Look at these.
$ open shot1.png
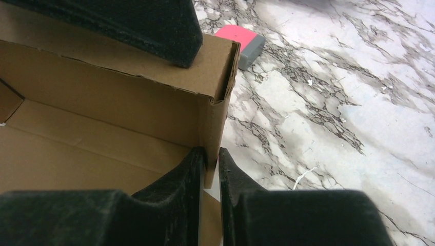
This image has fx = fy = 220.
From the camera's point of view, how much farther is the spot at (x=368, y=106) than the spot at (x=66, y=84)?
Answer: The spot at (x=368, y=106) is more remote from the camera than the spot at (x=66, y=84) by 0.082 m.
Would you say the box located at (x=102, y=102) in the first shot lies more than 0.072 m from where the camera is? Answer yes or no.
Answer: yes
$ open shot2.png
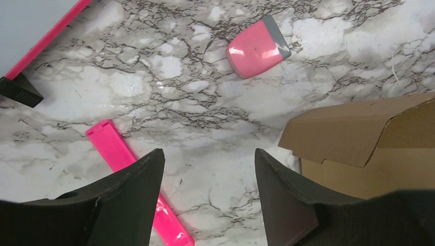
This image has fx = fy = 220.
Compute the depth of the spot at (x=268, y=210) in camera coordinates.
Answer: The image puts the spot at (x=268, y=210) at a depth of 0.111 m.
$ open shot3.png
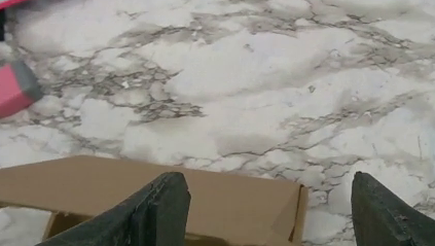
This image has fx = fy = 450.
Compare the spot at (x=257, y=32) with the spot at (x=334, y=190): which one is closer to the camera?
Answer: From the camera's viewpoint, the closer of the spot at (x=257, y=32) and the spot at (x=334, y=190) is the spot at (x=334, y=190).
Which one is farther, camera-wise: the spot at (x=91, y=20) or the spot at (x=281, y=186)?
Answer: From the camera's viewpoint, the farther of the spot at (x=91, y=20) and the spot at (x=281, y=186) is the spot at (x=91, y=20).
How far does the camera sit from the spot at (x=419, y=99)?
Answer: In this image, the depth of the spot at (x=419, y=99) is roughly 0.382 m.
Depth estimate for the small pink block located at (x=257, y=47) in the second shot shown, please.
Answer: The range from the camera to the small pink block located at (x=257, y=47) in the second shot shown is 0.202 m.
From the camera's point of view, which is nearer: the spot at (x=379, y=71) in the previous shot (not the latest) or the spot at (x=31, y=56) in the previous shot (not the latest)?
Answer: Out of the spot at (x=379, y=71) in the previous shot (not the latest) and the spot at (x=31, y=56) in the previous shot (not the latest), closest to the camera is the spot at (x=31, y=56) in the previous shot (not the latest).
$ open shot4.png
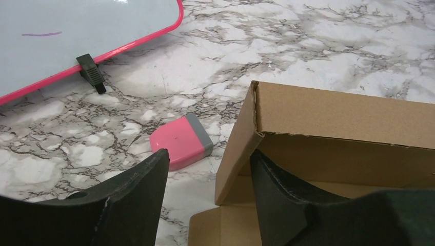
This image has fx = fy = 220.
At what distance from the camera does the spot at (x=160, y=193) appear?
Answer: The spot at (x=160, y=193) lies at roughly 0.126 m from the camera.
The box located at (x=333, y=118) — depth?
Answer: The box located at (x=333, y=118) appears at a camera distance of 0.107 m.
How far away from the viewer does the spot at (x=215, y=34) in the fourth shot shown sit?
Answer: The spot at (x=215, y=34) in the fourth shot shown appears at a camera distance of 0.331 m.
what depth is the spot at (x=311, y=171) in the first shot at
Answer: The camera is separated from the spot at (x=311, y=171) in the first shot by 0.199 m.
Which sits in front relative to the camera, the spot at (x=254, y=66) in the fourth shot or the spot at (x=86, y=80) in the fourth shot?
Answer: From the camera's viewpoint, the closer of the spot at (x=254, y=66) in the fourth shot and the spot at (x=86, y=80) in the fourth shot is the spot at (x=86, y=80) in the fourth shot.
